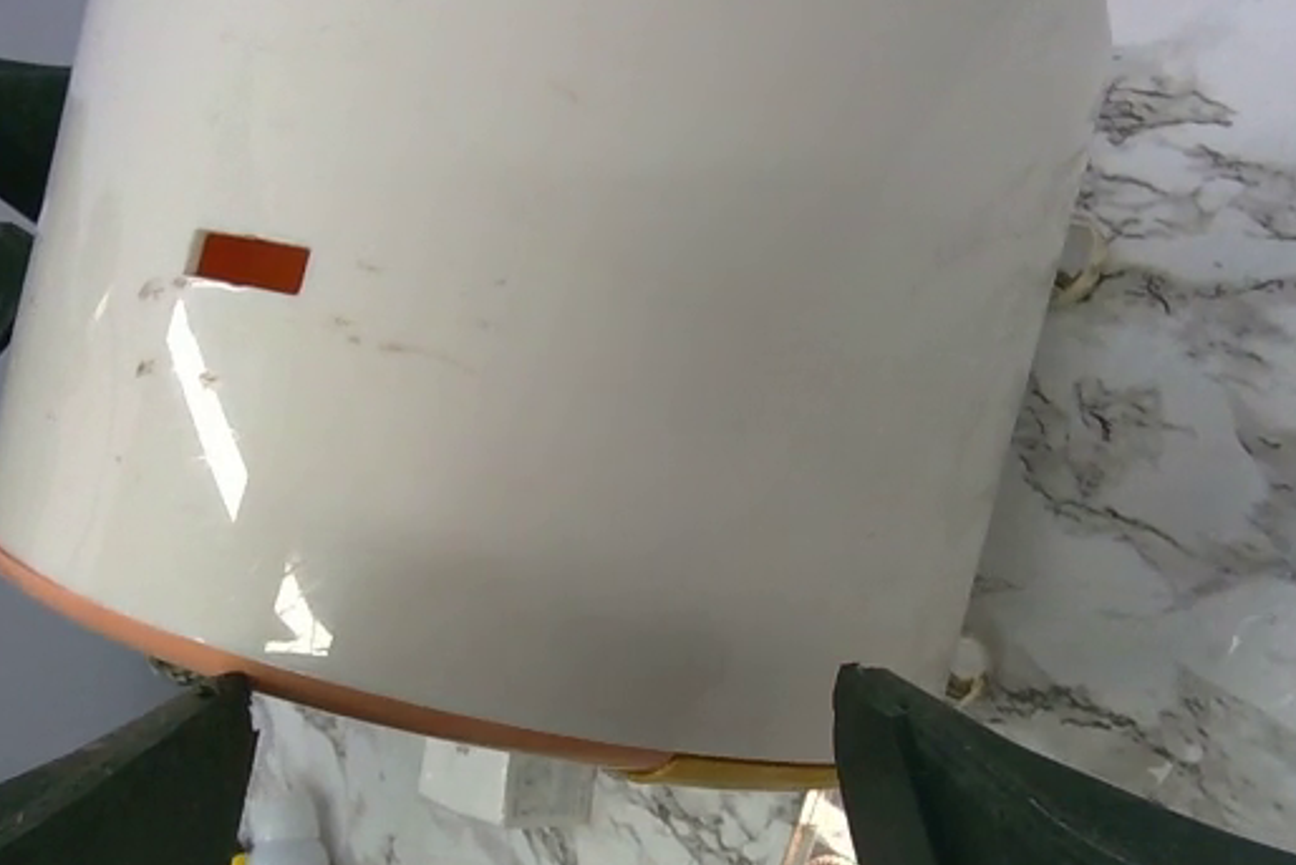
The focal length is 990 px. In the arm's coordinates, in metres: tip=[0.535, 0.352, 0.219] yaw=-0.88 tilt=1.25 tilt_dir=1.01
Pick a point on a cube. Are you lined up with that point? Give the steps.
Cube: pixel (500, 777)
Where the gripper would land if lowered straight down: (556, 691)
Offset right in the image: about -0.189 m
Offset up in the image: about -0.002 m
Image right, in the arm's axes = (cos(yaw), sin(yaw)) = (cos(-0.88), sin(-0.88)) = (0.637, -0.771)
Image up, in the arm's axes = (-sin(yaw), cos(yaw)) = (0.771, 0.637)
Move = offset right * image right + offset up * image up = -0.189 * (0.637, -0.771) + (-0.002) * (0.771, 0.637) = (-0.122, 0.144) m
Goal = tip + move = (0.535, 0.352) + (-0.122, 0.144) = (0.413, 0.496) m
Length of the move = sqrt((-0.122)^2 + 0.144^2) = 0.189 m
Lined up (within 0.02 m)? 0.189 >= 0.02, so no
